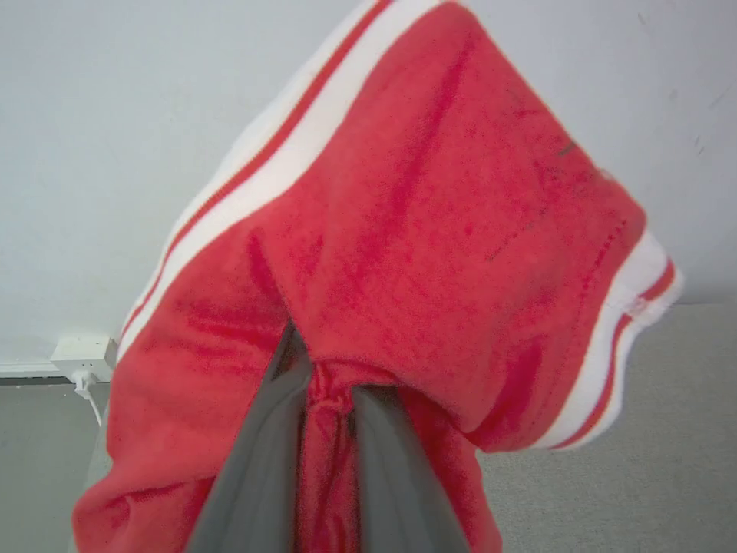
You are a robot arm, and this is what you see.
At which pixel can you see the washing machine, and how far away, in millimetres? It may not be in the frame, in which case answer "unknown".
unknown

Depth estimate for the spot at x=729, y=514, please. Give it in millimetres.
It's 392 millimetres away.

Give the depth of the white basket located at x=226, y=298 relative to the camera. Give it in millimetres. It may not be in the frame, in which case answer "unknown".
unknown

